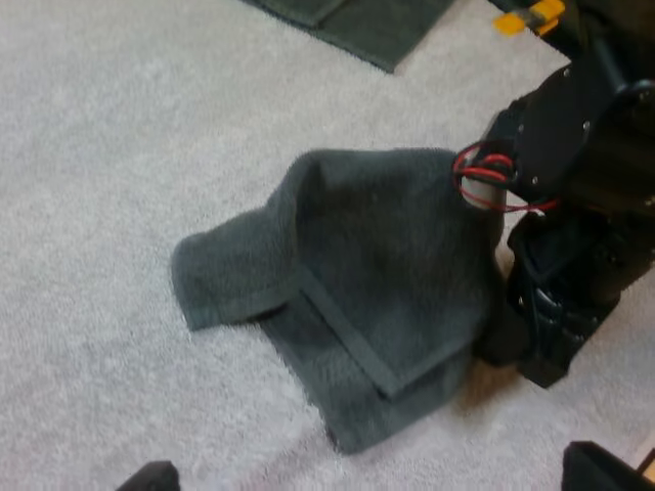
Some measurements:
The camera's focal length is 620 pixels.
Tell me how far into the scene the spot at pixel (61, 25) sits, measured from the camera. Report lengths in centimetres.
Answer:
53.1
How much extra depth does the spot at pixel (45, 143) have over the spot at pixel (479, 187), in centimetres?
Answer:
13.1
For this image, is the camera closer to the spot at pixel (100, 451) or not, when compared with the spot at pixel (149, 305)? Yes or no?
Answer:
yes
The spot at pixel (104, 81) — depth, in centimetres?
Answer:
50.6
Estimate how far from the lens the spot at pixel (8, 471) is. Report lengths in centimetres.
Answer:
32.7
